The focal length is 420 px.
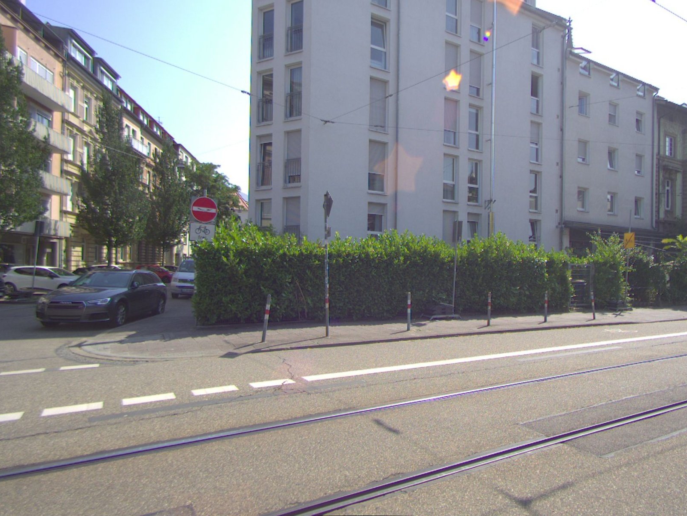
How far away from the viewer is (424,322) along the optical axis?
1115 centimetres

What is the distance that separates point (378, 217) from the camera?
1939cm

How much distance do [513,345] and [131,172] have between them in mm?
28430

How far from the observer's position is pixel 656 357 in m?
6.94

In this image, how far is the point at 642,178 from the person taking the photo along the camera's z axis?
95.0ft

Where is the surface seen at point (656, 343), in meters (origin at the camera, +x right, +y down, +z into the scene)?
(6.28, 1.64, 8.16)

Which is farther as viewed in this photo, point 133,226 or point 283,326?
point 133,226

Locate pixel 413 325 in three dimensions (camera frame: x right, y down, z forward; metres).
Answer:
(1.78, 1.64, 10.59)

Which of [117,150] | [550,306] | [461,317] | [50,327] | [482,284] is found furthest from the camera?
[117,150]

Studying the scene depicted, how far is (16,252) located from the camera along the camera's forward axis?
27.6 metres

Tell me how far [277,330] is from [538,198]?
19.9 meters

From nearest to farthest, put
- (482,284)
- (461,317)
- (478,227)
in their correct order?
1. (461,317)
2. (482,284)
3. (478,227)

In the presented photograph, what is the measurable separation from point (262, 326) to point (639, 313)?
13802mm

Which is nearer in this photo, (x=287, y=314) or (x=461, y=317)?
(x=287, y=314)

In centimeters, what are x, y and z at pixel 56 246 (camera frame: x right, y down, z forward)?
(-2048, -82, 3135)

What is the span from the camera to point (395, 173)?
19.4 meters

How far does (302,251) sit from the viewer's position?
1106cm

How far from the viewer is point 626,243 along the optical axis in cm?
1716

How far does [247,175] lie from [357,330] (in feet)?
37.4

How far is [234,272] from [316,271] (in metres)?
2.14

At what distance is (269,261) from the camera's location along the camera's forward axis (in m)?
10.6

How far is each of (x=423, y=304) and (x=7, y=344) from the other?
9.77 meters

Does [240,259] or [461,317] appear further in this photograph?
[461,317]
